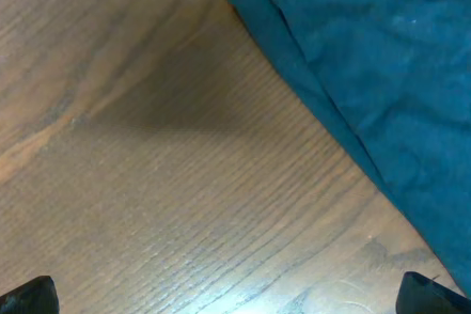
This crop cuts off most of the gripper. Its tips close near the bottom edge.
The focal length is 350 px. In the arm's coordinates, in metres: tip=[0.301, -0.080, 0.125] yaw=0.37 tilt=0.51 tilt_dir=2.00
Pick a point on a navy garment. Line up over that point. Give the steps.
Navy garment: at (425, 67)
Spot straight below the gripper: (231, 246)
Error right in the picture ≈ 0.128 m
Error up in the picture ≈ 0.120 m
Picture right, in the arm's axes = (cos(yaw), sin(yaw)) = (cos(0.37), sin(0.37)) = (0.932, 0.362)
Picture up, in the arm's axes = (-sin(yaw), cos(yaw)) = (-0.362, 0.932)
Move = error right × picture right + error up × picture up = 0.128 × (0.932, 0.362) + 0.120 × (-0.362, 0.932) = (0.076, 0.158) m
Goal = tip + move = (0.301, -0.080) + (0.076, 0.158) = (0.377, 0.078) m
Length of the move = √(0.076² + 0.158²) = 0.175 m
Already lined up (within 0.02 m)? 0.175 ≥ 0.02, so no
